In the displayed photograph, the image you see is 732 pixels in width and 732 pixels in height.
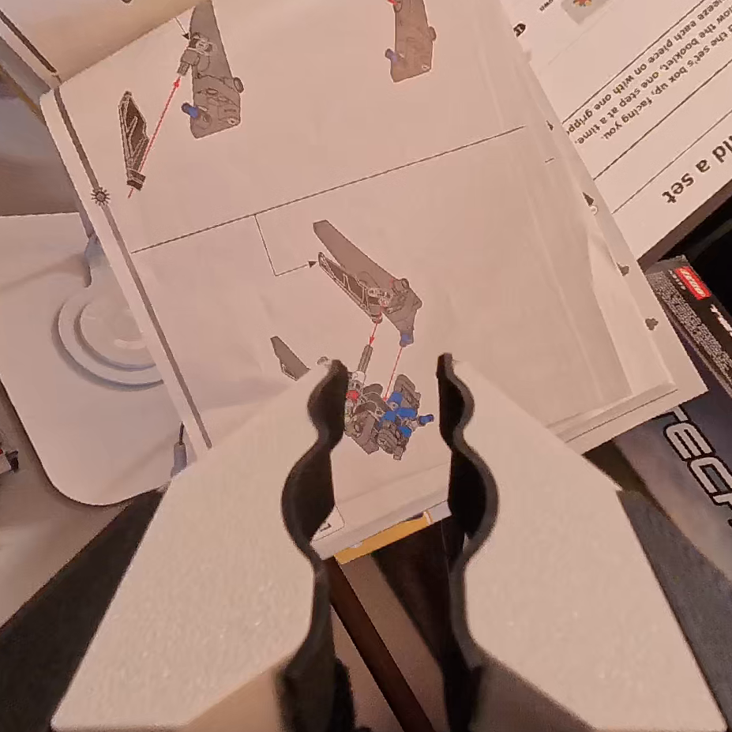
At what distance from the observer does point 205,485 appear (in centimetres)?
9.4

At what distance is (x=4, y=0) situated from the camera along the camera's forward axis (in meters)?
0.281

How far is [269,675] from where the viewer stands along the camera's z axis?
65mm

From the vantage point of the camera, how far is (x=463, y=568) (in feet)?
0.256

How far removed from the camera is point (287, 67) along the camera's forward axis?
26.8 centimetres

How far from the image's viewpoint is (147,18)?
0.290 metres

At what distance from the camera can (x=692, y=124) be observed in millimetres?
296

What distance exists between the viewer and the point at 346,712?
37.7 centimetres

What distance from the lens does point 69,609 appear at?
74 mm
